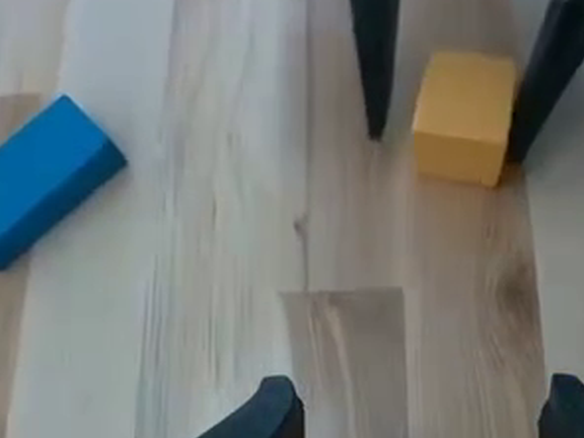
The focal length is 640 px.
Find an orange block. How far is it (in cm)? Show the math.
Pixel: (462, 119)
Edges: (452, 177), (474, 53)
Span in pixels = sqrt((474 - 452)^2 + (177 - 53)^2) = 126 px
Physical span: about 3.9 cm
Distance from the camera = focal length * physical span / span in pixels = 640 * 3.9 / 126 = 19.8 cm
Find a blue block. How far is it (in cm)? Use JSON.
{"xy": [10, 198], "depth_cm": 21.7}
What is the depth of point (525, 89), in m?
0.20
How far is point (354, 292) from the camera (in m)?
0.21
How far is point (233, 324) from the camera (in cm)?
21.1
